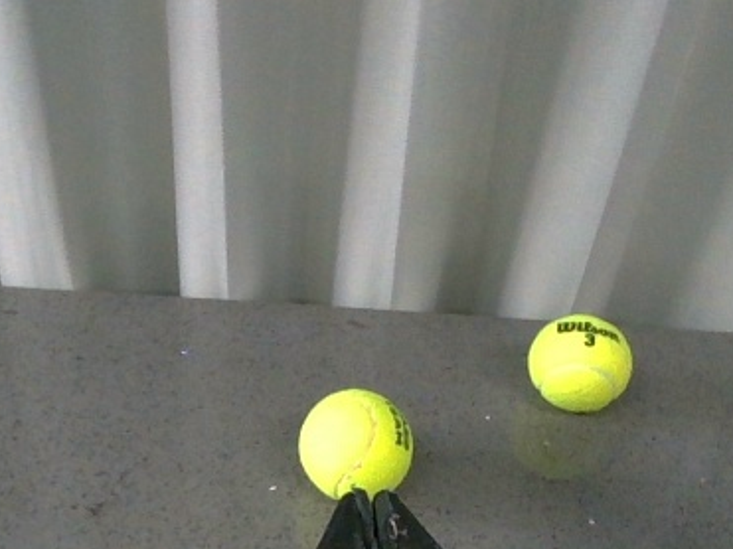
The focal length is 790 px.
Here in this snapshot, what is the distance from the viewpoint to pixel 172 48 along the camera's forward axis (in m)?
0.576

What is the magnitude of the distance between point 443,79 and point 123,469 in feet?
1.150

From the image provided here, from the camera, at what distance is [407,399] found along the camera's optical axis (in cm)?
57.6

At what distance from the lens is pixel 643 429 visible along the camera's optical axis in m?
0.577

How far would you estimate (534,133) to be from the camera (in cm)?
63.1

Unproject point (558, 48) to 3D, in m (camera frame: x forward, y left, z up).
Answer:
(0.597, -0.134, 0.159)

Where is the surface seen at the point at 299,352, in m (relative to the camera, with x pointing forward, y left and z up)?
(0.618, 0.053, -0.062)

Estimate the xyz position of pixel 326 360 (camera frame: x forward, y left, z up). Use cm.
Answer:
(61.1, 3.1, -6.7)

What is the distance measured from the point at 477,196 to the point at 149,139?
26.6cm

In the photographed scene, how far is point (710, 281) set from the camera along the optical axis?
70.3 cm

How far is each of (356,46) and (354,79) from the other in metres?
0.024

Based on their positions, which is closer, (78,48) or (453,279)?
(78,48)

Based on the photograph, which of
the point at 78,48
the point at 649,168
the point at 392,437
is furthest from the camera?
the point at 649,168

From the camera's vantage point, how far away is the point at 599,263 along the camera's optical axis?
67.0cm

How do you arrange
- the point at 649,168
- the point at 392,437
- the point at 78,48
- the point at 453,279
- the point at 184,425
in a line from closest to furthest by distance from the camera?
1. the point at 392,437
2. the point at 184,425
3. the point at 78,48
4. the point at 649,168
5. the point at 453,279

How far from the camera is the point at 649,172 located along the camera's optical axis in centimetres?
64.0

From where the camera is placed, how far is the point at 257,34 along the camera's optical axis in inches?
22.57

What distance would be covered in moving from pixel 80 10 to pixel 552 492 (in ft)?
1.540

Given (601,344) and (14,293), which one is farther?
(14,293)

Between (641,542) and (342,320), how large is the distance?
0.293 m

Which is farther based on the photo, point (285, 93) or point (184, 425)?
point (285, 93)

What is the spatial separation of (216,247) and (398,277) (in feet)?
0.501

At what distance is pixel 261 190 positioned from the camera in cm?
63.6
